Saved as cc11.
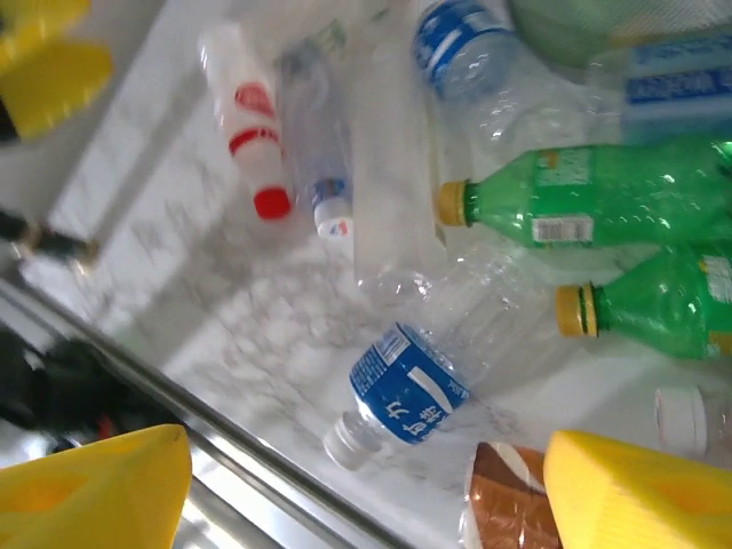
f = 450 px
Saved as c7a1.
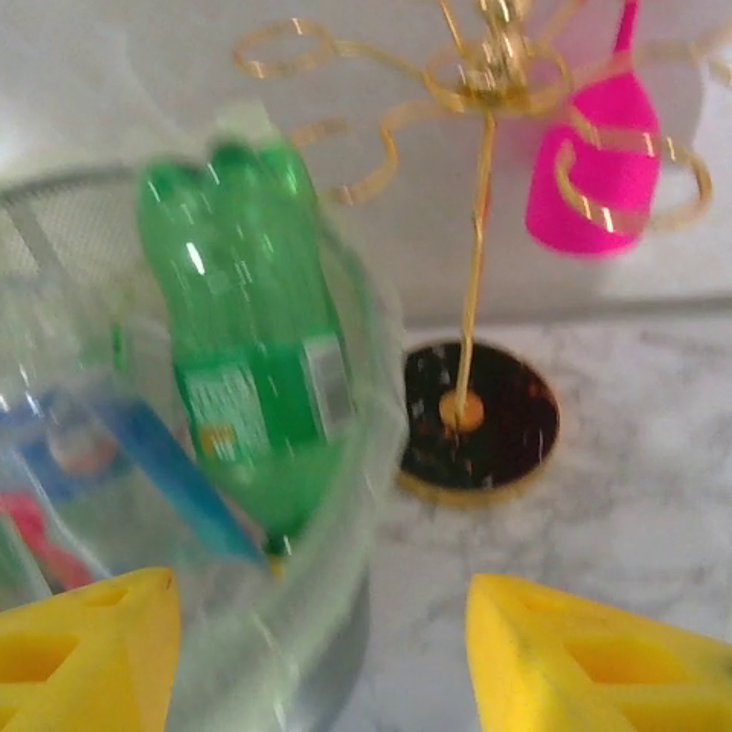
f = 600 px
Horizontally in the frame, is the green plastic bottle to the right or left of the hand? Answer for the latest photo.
left
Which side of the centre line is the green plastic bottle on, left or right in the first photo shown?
right
